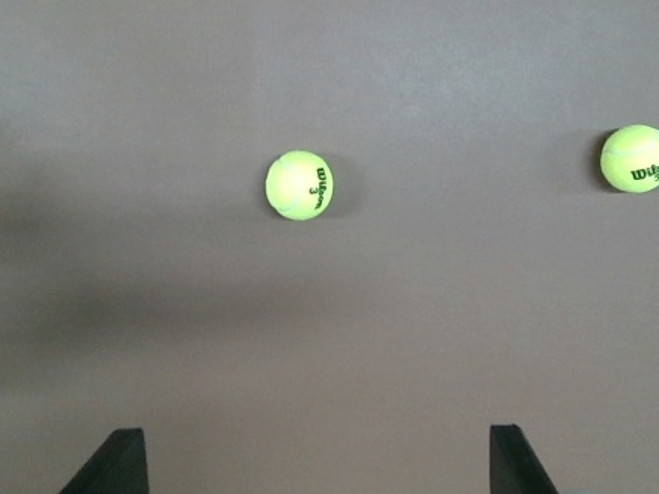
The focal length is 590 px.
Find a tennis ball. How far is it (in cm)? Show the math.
Pixel: (298, 177)
Opposite edges: (300, 151), (300, 219)
Size in pixels = 219 - 151 = 68 px
True size ≈ 6.6 cm
Depth = focal length * true size / size in pixels = 590 * 6.6 / 68 = 57.3 cm
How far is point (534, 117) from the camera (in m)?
0.613
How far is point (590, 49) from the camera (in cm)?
60.2
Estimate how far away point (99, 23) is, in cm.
59.1
